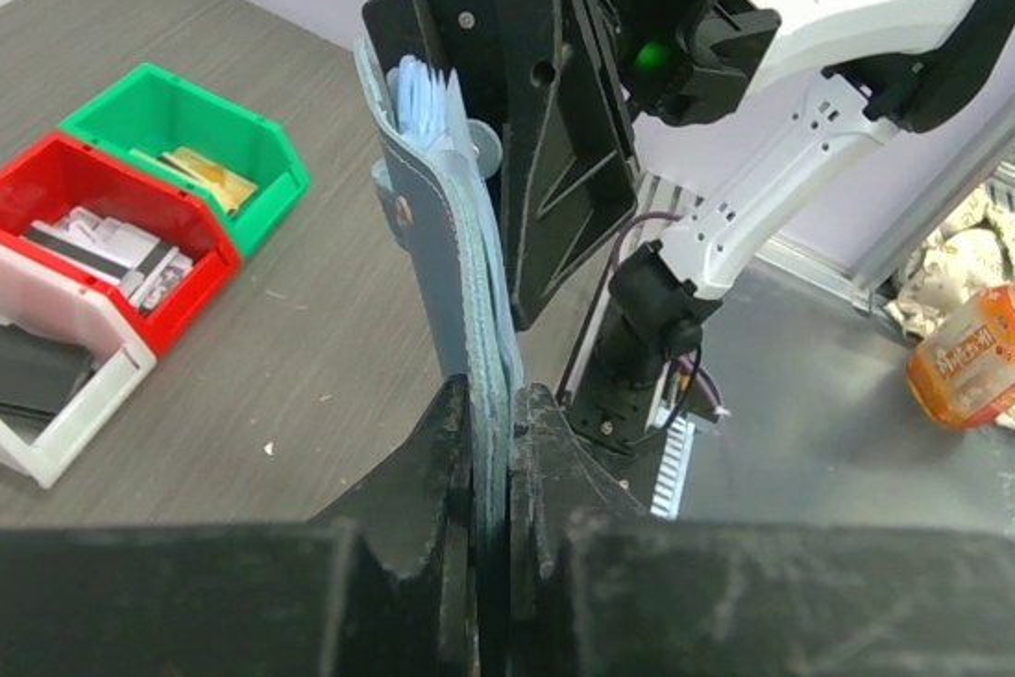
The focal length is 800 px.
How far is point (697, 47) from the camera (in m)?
0.37
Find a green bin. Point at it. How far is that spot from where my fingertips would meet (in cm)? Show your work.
Where the fingertips would meet: pixel (489, 389), depth ≈ 14.9 cm
Green bin: pixel (152, 113), depth ≈ 75.1 cm
Forward = object depth - fingertip depth = 75.1 - 14.9 = 60.2 cm
Right of the fingertips ≈ -32.7 cm
Down from the fingertips ≈ -18.7 cm
Straight-line distance = √(forward² + right² + down²) = √(60.2² + (-32.7)² + (-18.7)²) = 71.0 cm
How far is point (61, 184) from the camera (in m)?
0.68
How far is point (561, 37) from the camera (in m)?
0.25
